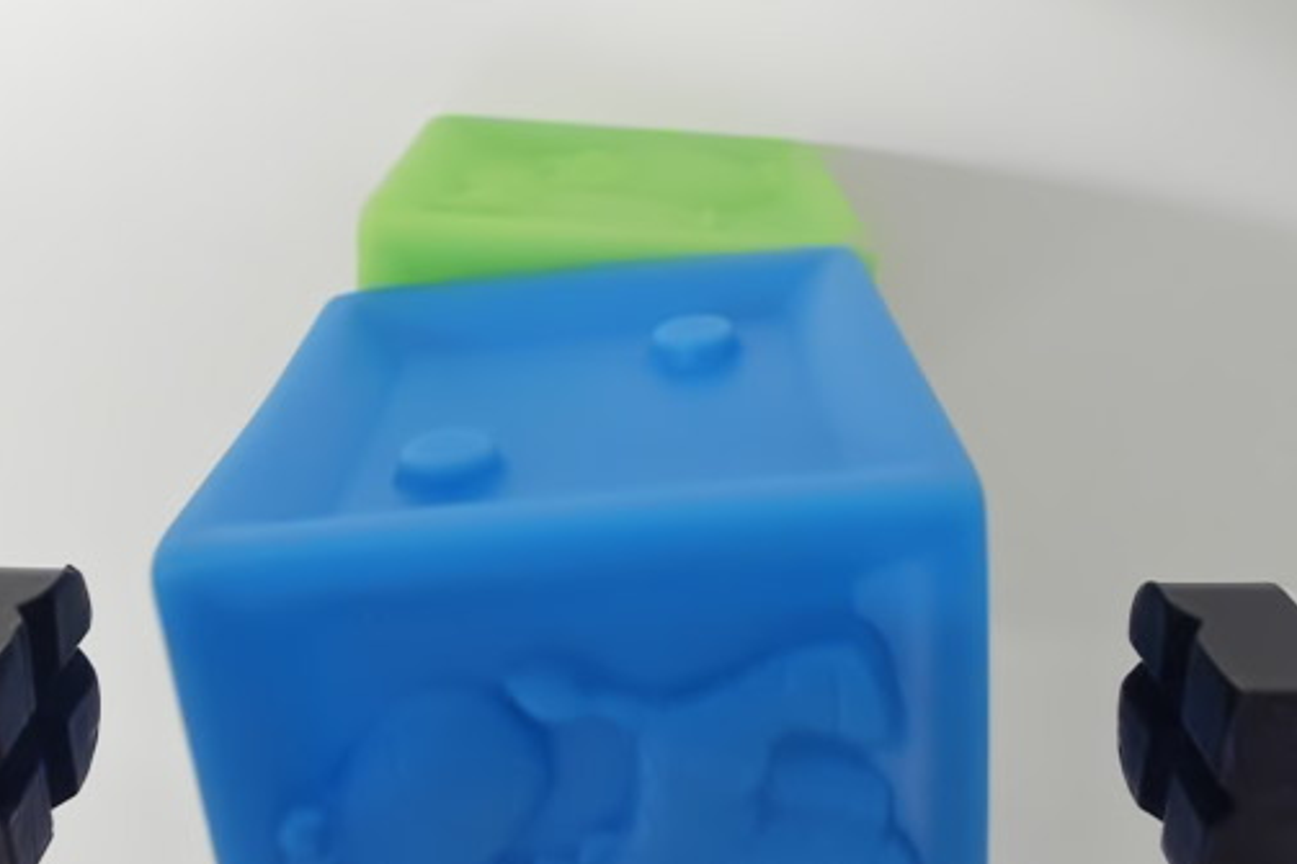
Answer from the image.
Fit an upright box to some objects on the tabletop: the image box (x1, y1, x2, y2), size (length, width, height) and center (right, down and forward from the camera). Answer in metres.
green rubber block: [358, 116, 869, 286], [0.052, 0.008, 0.050], [-0.003, -0.029, 0.151] m

